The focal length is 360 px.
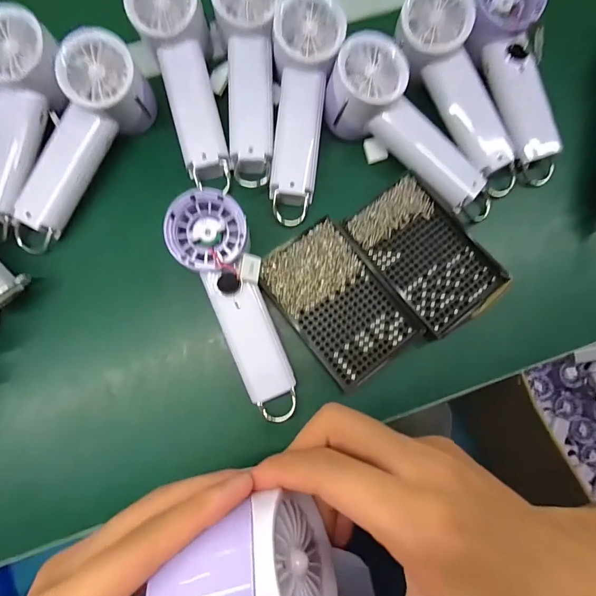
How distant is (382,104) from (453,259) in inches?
5.96

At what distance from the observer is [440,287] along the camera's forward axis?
0.325 meters

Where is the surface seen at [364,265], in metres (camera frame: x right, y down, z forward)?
(0.061, -0.030, 0.326)

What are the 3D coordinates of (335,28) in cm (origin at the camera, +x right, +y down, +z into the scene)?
(3.3, -23.8, 31.4)

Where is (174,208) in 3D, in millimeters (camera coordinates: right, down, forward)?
(-98, -71, 283)

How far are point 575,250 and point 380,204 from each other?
0.705ft

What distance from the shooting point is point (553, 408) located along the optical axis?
91.5 centimetres

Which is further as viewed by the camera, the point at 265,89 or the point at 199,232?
the point at 265,89

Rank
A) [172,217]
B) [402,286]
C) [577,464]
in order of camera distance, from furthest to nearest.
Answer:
[577,464] → [402,286] → [172,217]

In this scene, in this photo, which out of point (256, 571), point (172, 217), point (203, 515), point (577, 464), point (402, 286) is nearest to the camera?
point (256, 571)

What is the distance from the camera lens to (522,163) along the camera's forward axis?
34.2 centimetres

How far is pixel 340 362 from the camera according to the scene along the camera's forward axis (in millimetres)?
315

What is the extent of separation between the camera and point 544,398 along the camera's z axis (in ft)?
2.991

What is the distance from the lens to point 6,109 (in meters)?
0.320

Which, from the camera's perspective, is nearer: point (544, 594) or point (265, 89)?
point (544, 594)

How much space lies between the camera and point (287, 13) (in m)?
0.312

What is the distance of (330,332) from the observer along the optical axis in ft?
1.050

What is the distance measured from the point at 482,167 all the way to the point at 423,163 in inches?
2.43

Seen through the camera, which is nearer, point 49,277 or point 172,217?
point 172,217

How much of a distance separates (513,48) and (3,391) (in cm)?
56.4

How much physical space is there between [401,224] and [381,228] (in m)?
0.020

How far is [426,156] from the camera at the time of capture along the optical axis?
320mm

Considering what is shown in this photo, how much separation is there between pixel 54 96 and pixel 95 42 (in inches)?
2.68
